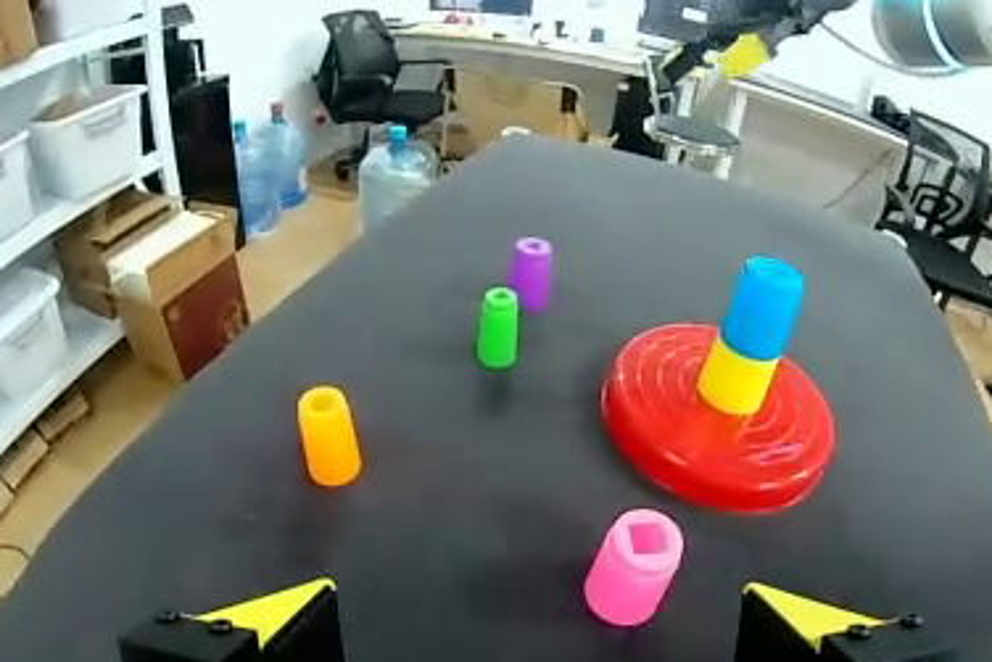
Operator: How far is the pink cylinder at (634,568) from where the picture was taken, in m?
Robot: 0.240 m
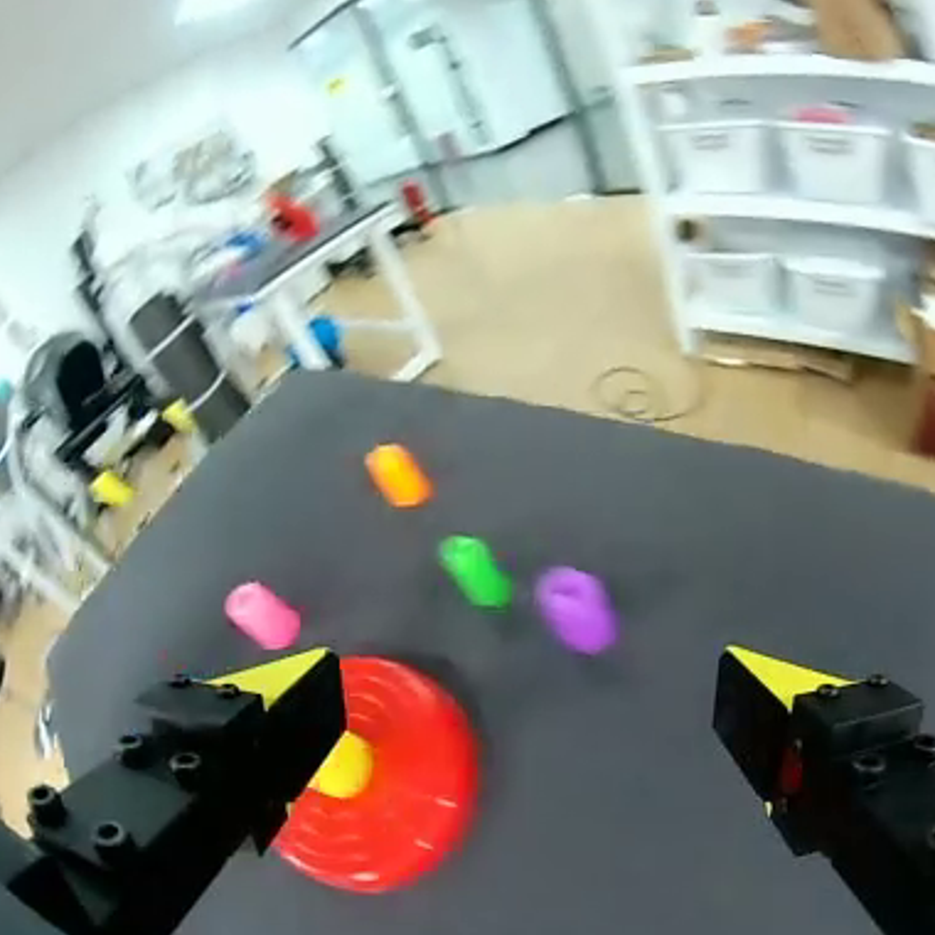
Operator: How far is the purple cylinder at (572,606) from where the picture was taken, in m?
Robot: 0.313 m
